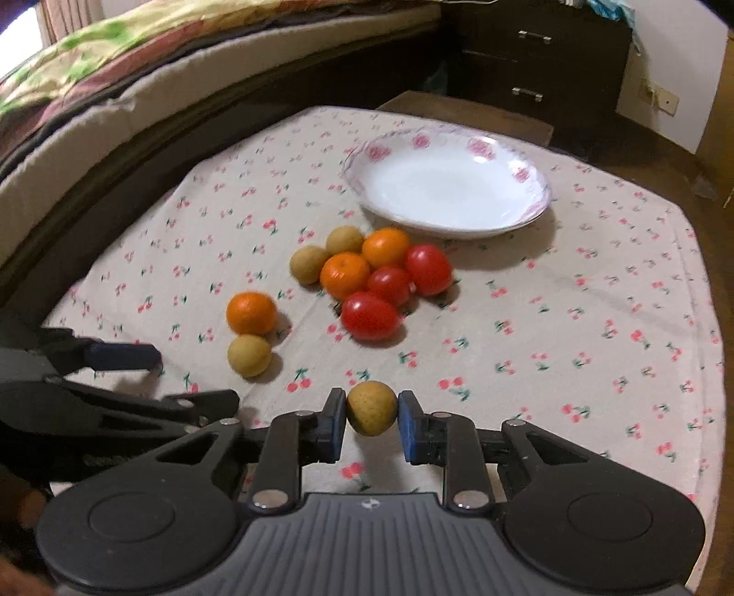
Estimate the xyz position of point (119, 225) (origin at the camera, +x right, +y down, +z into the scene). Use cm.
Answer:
(-29.0, -10.8, 30.8)

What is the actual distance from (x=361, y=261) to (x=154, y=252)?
0.214m

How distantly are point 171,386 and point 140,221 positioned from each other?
234 mm

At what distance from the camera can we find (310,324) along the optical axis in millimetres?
234

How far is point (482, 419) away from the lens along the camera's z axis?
0.616 ft

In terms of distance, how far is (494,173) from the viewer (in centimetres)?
31.7

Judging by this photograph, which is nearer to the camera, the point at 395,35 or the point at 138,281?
the point at 138,281

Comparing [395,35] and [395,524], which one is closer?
[395,524]

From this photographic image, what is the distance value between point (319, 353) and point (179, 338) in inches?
4.46

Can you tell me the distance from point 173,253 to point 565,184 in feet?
1.389

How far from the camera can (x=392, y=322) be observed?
0.696 feet

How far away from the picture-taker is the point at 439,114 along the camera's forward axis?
470 millimetres

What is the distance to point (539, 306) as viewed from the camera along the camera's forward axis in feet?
0.758

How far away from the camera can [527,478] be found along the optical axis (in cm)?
6.3

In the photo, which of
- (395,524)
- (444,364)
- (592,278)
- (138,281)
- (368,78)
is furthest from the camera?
(368,78)

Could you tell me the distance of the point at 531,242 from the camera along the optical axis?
26.9cm

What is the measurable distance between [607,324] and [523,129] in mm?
383

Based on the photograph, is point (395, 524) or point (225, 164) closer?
point (395, 524)

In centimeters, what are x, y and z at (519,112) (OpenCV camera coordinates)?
(48.1, -66.5, 88.0)

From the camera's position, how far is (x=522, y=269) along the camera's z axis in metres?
0.252

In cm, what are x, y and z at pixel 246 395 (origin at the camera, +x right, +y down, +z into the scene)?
(-7.9, 4.9, 20.4)

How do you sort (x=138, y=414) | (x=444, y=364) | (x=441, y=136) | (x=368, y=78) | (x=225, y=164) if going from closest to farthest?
(x=138, y=414), (x=444, y=364), (x=441, y=136), (x=225, y=164), (x=368, y=78)

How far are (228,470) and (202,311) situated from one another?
20.4 centimetres
